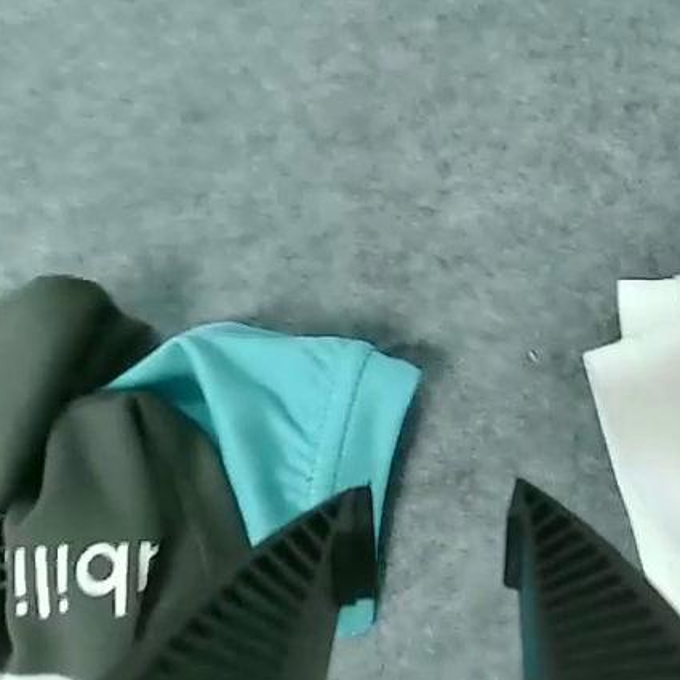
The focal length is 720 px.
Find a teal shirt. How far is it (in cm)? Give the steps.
Pixel: (290, 415)
Endpoints: (244, 519), (270, 332)
Size in the image = sqrt((270 - 244)^2 + (519 - 332)^2) = 189 px
Physical size: about 5.9 cm
Depth = focal length * physical size / size in the image = 720 * 5.9 / 189 = 22.5 cm
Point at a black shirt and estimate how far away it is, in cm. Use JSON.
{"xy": [16, 480], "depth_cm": 20.6}
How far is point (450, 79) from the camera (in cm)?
27.9
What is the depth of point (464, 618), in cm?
24.3
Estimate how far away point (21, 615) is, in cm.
19.2
